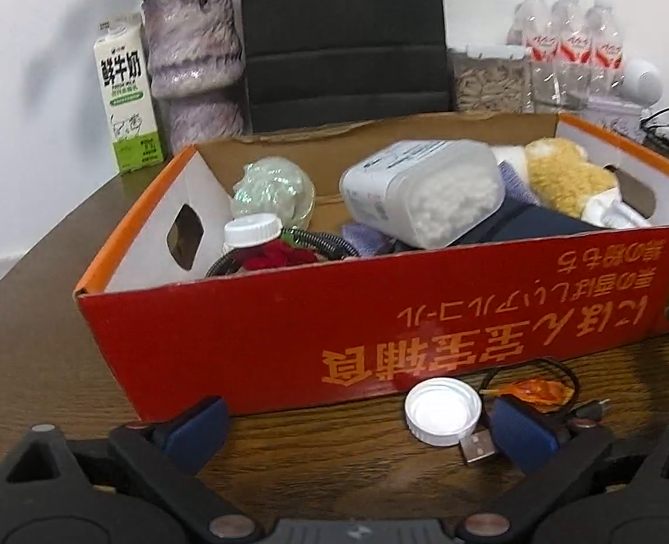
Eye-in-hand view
**Question:** Straight-line distance, the white cap at (442,410) to pixel (54,449)?
**Answer:** 13.6 cm

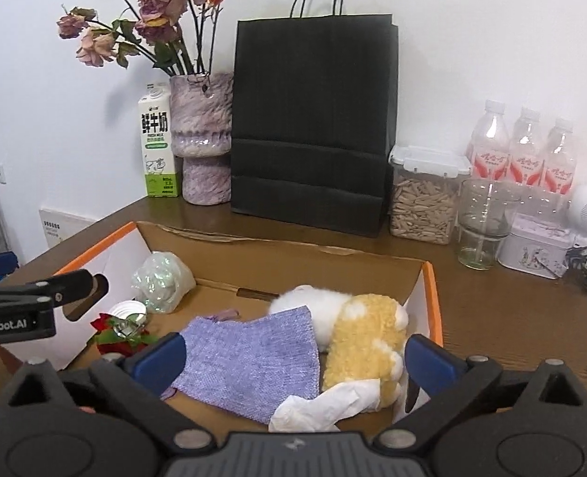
**Question:** Straight-line distance, pixel (19,307) to the white tissue at (320,408)?
**Answer:** 18.9 cm

